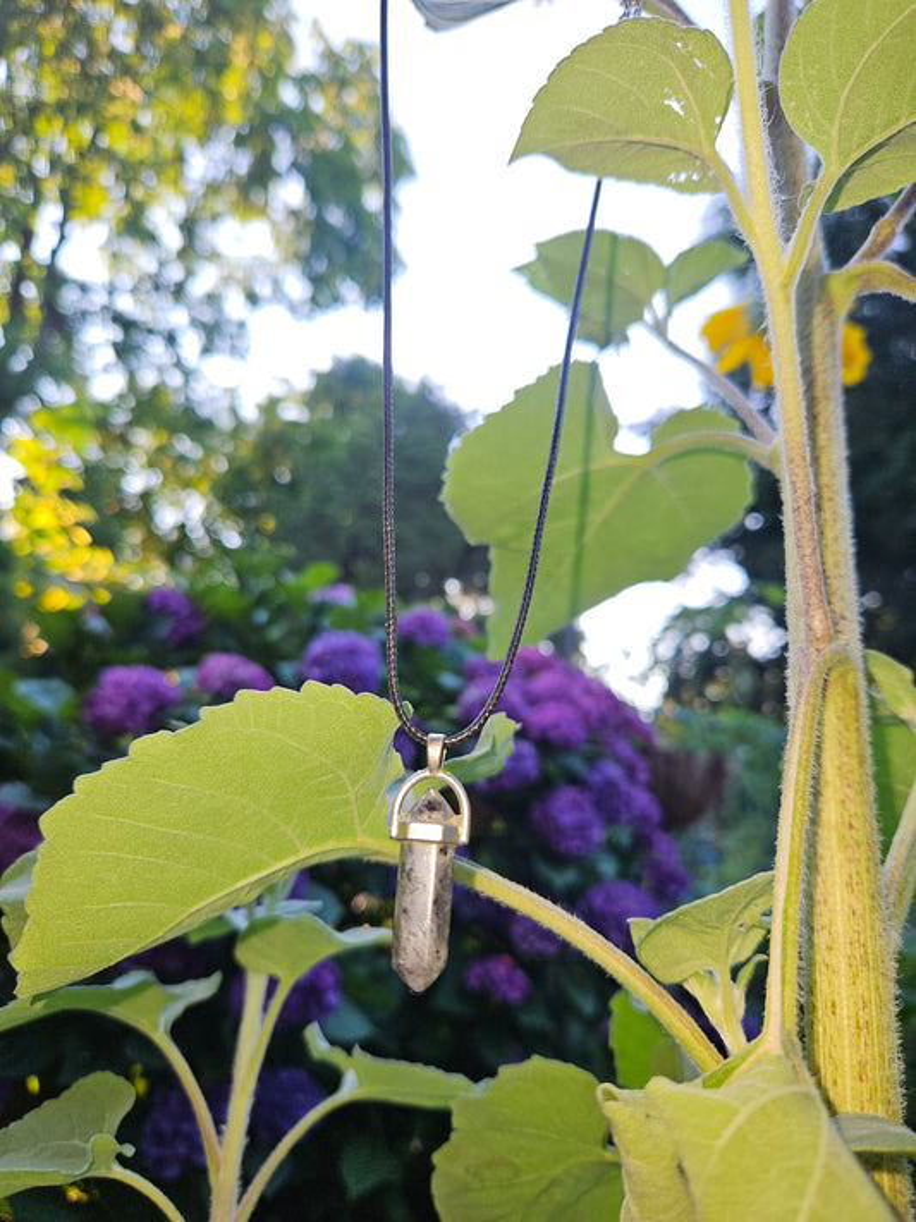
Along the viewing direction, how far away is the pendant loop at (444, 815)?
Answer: Roughly 216 millimetres from the viewpoint.
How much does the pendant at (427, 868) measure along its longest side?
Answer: I'd put the pendant at (427, 868) at 44 millimetres.
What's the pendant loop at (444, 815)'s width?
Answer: 13 millimetres, roughly.
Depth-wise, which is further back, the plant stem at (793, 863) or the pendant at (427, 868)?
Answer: I think the pendant.
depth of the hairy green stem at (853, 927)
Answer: The hairy green stem at (853, 927) sits about 200 millimetres away.
